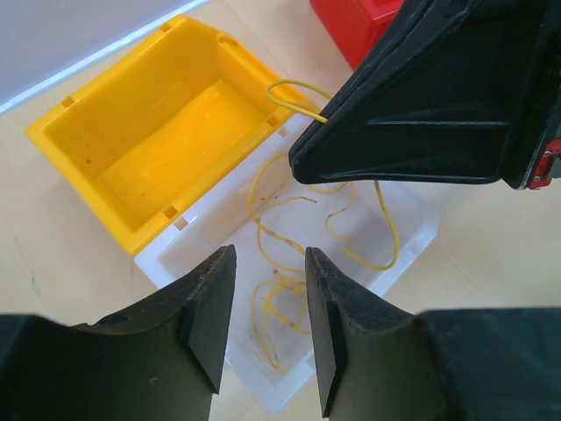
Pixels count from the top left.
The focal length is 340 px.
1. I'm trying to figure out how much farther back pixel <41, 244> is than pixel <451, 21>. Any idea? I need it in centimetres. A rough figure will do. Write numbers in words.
Eighteen centimetres
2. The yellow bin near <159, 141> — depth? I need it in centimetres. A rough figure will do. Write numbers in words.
Thirty centimetres
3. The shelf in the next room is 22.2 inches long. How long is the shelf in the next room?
22.2 inches
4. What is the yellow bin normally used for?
Holding or sorting small items
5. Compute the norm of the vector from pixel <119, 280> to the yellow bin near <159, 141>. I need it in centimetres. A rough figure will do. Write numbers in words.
Twelve centimetres
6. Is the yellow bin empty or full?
Empty
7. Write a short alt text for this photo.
Black gripper lifting a yellow strand from a bin
